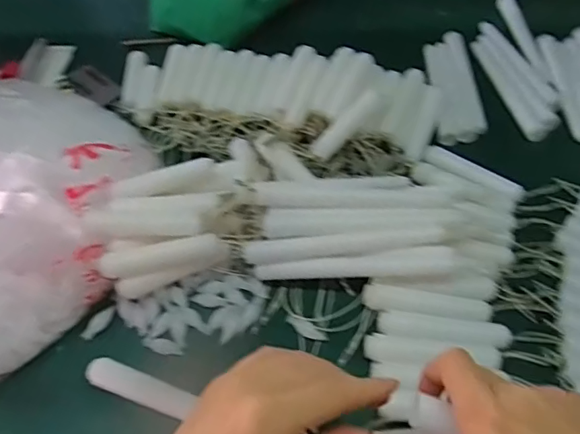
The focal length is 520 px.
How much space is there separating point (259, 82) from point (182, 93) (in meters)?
0.08

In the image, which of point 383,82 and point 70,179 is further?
point 383,82

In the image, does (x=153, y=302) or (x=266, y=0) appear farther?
(x=266, y=0)

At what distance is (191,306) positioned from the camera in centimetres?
40.7

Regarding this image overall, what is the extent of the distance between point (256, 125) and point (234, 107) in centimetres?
3.4

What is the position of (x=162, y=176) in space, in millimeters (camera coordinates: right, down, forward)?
(-108, -35, 438)

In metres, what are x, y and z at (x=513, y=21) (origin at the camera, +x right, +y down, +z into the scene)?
(0.247, -0.216, 0.572)

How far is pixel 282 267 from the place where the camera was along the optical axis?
40.0 centimetres

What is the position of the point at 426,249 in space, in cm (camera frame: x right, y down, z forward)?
(10.1, 2.4, 38.1)

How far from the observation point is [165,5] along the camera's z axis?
58.4 cm

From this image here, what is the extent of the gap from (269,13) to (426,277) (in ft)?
1.28

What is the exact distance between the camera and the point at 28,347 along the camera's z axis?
1.279ft

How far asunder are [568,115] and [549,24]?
5.62 inches

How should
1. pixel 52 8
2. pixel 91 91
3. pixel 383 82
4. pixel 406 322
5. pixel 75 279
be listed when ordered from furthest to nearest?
pixel 52 8 > pixel 91 91 > pixel 383 82 > pixel 75 279 > pixel 406 322

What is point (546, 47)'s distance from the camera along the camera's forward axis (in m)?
0.54

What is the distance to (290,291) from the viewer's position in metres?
0.41

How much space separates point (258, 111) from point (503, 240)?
0.25 metres

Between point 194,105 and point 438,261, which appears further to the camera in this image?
point 194,105

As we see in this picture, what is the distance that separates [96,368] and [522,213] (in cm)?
34.9

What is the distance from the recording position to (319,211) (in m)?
0.40

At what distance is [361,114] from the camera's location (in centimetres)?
46.0

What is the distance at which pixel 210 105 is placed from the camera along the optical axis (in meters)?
0.52

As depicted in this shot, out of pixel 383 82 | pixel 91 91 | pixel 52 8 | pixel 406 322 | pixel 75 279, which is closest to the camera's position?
pixel 406 322
